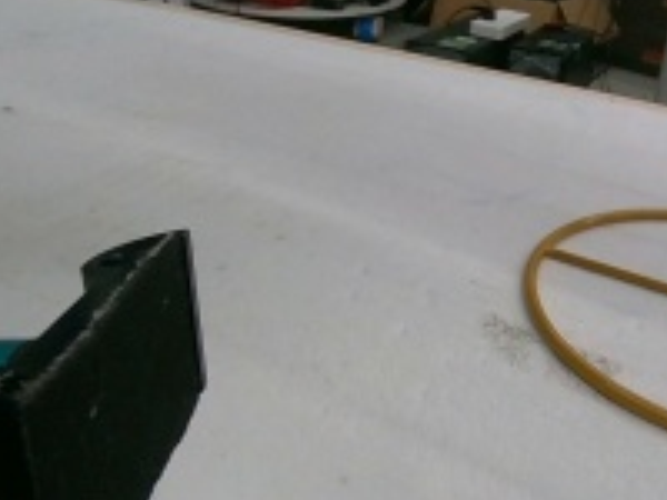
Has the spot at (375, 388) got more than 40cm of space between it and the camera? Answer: Nope.
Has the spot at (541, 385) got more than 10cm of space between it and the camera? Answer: Yep.
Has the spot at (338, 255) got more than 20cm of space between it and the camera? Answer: Yep.
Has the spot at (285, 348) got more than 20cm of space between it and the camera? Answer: Yep.
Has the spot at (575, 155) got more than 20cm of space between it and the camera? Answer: Yep.
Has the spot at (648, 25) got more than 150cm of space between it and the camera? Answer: Yep.
